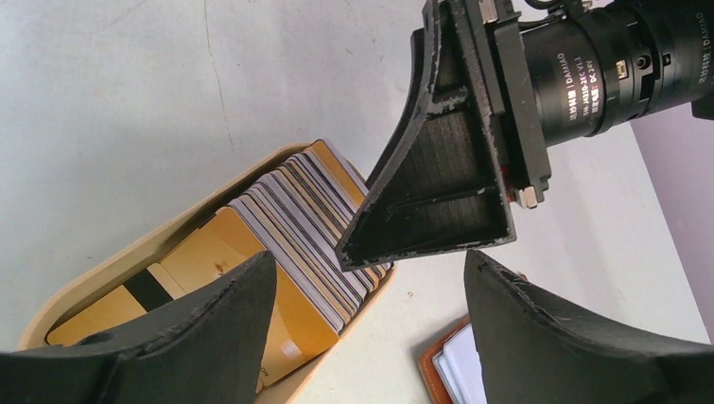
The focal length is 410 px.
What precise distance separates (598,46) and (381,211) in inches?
4.52

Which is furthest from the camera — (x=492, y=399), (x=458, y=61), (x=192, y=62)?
(x=192, y=62)

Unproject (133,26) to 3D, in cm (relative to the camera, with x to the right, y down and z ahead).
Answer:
(-14.1, -11.1, 26.5)

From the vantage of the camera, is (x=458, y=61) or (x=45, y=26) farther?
(x=45, y=26)

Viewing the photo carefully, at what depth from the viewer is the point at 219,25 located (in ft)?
0.985

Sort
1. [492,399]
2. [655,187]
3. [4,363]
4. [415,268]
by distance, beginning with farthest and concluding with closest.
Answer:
[655,187]
[415,268]
[492,399]
[4,363]

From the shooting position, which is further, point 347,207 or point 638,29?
point 347,207

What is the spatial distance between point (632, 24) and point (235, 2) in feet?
0.875

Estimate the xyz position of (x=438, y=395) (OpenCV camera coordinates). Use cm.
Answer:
(5.6, 13.2, 27.0)

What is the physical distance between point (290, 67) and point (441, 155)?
0.195 m

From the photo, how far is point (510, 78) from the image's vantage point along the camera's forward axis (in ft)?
0.526

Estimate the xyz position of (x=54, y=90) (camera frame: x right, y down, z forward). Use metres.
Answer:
(-0.164, -0.060, 0.227)

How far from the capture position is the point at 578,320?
8.1 centimetres

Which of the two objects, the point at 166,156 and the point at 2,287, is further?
the point at 166,156

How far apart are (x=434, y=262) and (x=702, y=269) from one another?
1.821ft

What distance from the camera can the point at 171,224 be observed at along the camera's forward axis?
191 mm

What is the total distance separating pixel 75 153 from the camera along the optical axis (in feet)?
0.724

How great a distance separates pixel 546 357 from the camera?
3.04 inches

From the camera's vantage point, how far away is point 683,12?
16.2 centimetres

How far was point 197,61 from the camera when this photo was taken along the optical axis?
27.9 centimetres

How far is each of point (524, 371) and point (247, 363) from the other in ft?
0.244

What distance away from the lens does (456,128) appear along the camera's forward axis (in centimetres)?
16.4

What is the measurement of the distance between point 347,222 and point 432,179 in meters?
0.077
